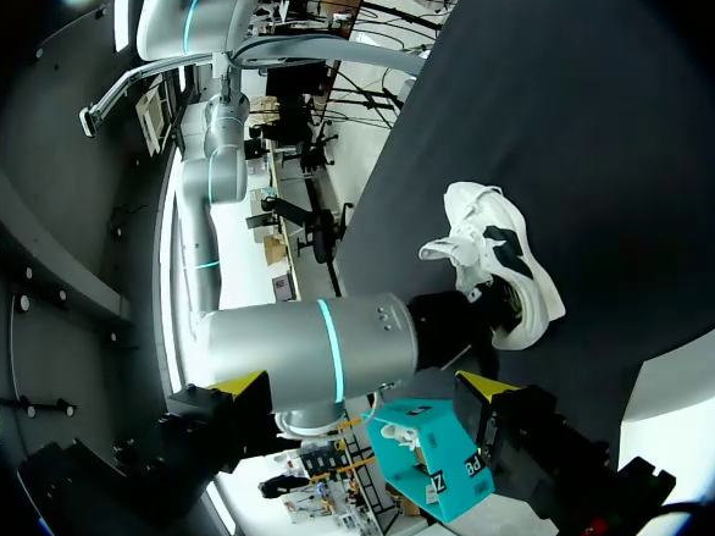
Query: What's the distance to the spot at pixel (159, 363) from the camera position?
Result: 2249 millimeters
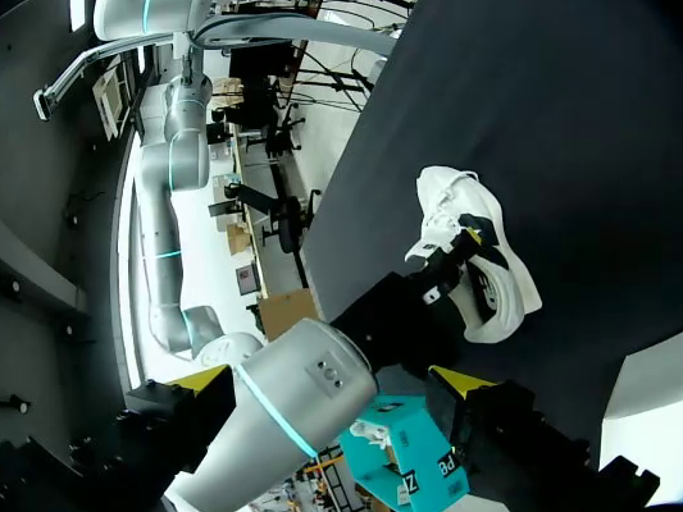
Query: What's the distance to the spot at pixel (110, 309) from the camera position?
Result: 2305 millimeters
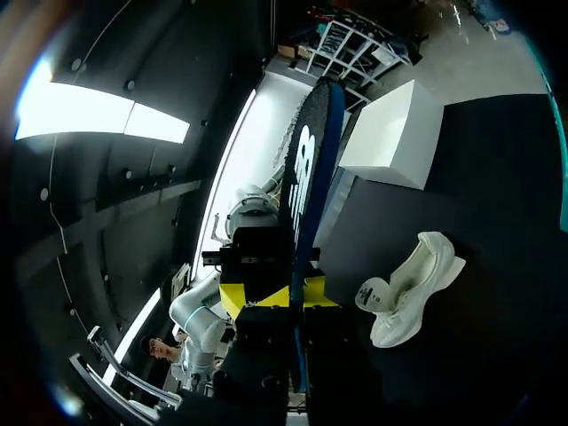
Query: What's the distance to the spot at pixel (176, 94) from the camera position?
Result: 2233 millimeters
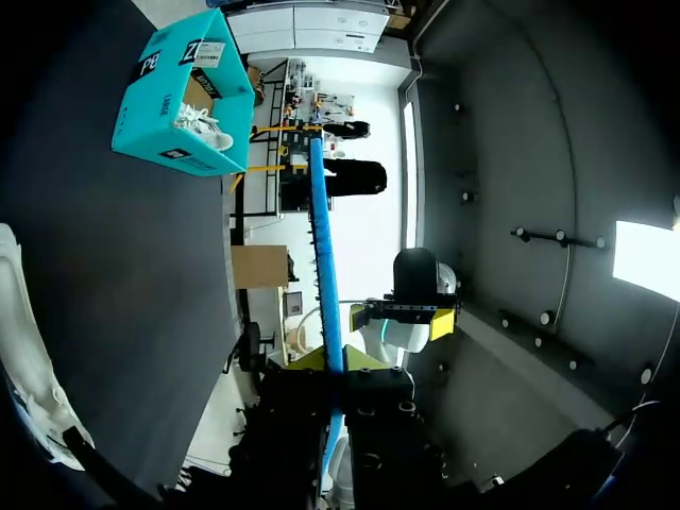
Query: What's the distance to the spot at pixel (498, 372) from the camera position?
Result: 2004 millimeters
